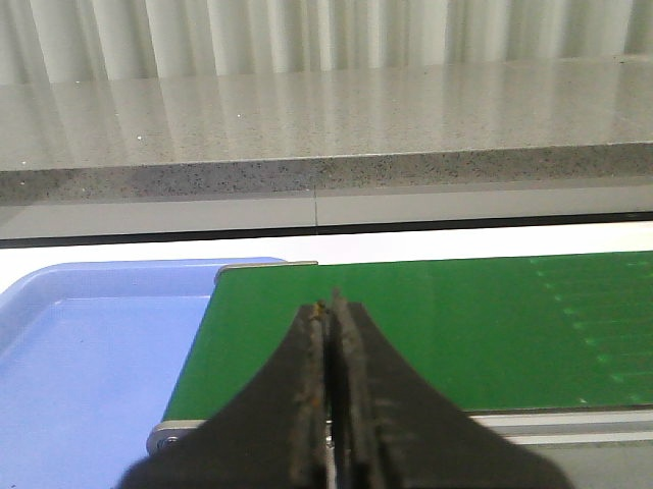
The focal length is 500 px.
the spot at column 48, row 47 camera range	39.8 in
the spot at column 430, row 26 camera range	39.0 in
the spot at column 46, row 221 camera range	22.8 in
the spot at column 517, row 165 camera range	21.3 in
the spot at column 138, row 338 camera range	16.4 in
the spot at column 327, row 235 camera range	22.4 in
